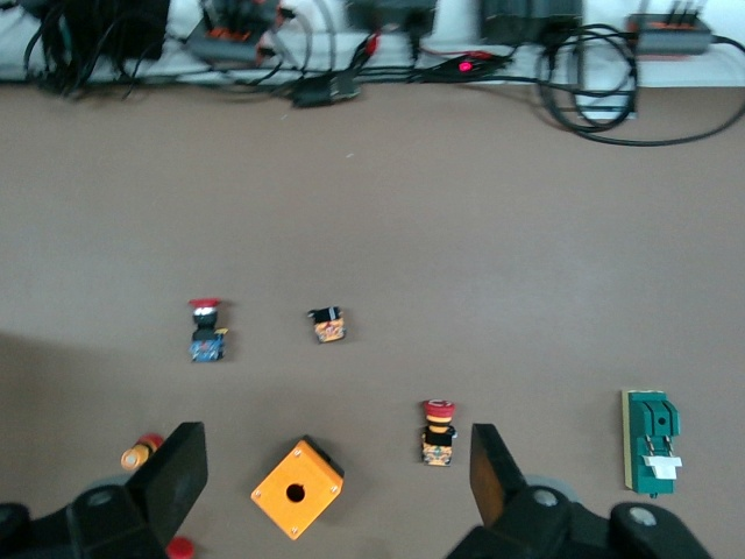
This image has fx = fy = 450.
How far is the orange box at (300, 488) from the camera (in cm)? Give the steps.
Real span ≈ 7.3 cm
Edges: (277, 464), (323, 511)
Span in the image = √((323 − 277)² + (511 − 464)²) = 66 px
Depth = focal length × real span ÷ span in the image = 450 × 7.3 ÷ 66 = 49.8 cm
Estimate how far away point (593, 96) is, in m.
0.600
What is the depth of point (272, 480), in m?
0.510
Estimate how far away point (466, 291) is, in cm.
58.7
